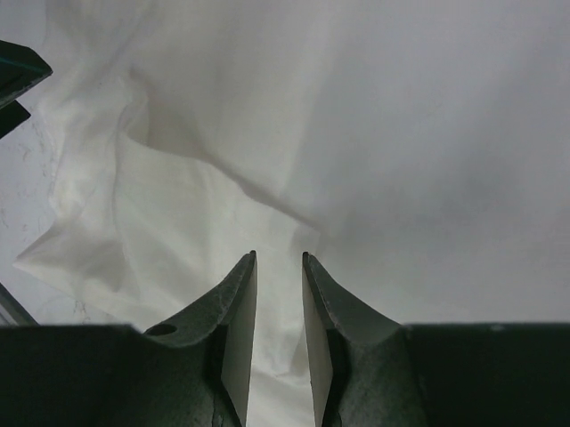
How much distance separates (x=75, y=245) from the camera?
0.257 m

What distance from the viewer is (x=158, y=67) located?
0.194m

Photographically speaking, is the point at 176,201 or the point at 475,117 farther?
the point at 176,201

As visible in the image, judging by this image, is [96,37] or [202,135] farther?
[96,37]

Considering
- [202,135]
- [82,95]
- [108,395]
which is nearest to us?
[108,395]

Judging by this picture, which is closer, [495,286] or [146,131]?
[495,286]

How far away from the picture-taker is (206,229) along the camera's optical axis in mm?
203

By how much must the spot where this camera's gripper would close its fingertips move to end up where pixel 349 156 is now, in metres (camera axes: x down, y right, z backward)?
(-0.046, 0.030, -0.001)

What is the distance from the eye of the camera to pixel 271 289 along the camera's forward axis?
0.616 ft

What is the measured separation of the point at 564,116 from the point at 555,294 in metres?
0.062

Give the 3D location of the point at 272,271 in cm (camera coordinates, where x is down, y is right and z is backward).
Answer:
(3.0, -0.6, -18.5)

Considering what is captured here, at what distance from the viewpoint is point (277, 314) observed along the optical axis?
0.189 meters

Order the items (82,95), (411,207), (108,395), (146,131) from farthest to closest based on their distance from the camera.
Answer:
(82,95) > (146,131) > (411,207) > (108,395)

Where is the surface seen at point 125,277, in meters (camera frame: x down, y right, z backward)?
(0.042, -0.106, -0.232)

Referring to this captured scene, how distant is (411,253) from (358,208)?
0.095 feet

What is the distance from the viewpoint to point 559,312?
12.3cm

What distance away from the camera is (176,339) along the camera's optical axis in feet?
0.217

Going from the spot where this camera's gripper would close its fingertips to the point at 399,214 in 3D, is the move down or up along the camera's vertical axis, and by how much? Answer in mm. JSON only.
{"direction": "up", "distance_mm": 21}

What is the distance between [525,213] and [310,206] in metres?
0.084

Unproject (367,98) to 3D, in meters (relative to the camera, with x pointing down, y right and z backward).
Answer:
(-0.047, 0.034, -0.141)

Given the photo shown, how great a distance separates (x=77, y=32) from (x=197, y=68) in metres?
0.107

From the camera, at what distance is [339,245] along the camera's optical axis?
16.1 centimetres

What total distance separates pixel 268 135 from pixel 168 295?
132 mm

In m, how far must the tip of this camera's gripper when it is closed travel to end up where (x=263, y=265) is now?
0.040

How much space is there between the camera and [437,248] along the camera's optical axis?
0.140 metres

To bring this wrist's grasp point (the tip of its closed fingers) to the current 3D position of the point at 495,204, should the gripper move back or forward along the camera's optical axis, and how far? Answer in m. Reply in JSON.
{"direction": "back", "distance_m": 0.023}

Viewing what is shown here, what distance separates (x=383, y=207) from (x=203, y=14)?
5.06 inches
